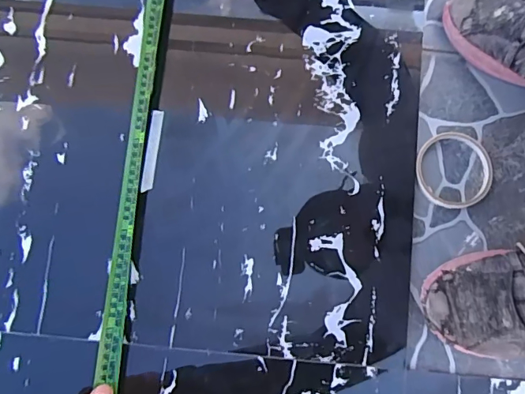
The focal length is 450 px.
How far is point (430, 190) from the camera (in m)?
0.494
